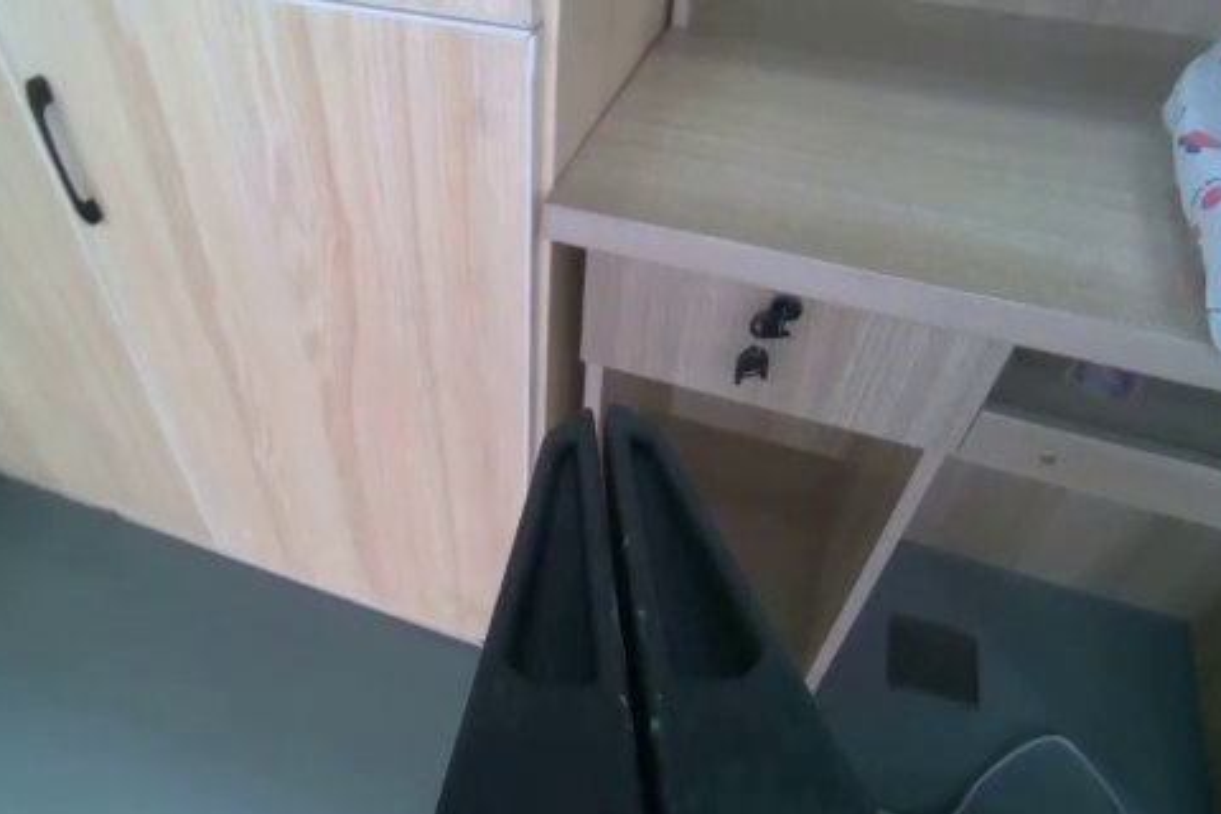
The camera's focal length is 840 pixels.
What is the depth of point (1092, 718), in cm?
96.7
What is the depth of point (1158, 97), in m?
0.619
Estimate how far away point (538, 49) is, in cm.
45.1
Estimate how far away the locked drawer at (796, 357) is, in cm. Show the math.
Physical size ≈ 25.7 cm
Endpoints: (585, 307), (979, 400)
Size in pixels = √((979 − 585)² + (400 − 307)²) = 405 px
Distance from the camera = focal length × physical size ÷ size in pixels = 840 × 25.7 ÷ 405 = 53.3 cm
